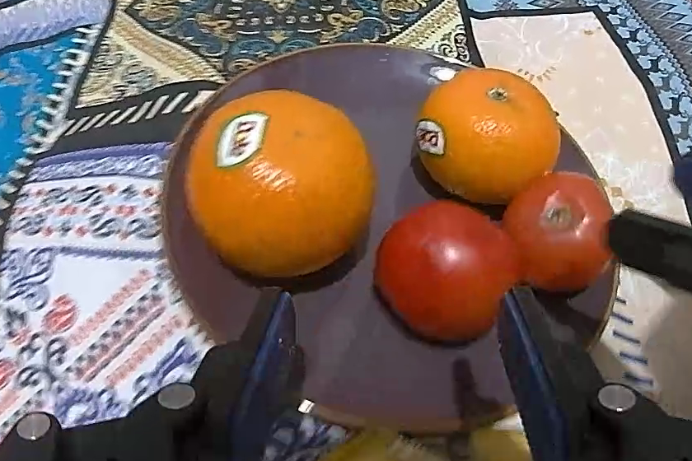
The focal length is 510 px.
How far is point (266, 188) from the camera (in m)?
0.152
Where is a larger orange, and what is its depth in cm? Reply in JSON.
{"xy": [281, 177], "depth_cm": 15.4}
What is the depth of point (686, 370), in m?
0.188
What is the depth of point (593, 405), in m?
0.074
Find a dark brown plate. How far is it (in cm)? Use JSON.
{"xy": [367, 370], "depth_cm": 16.7}
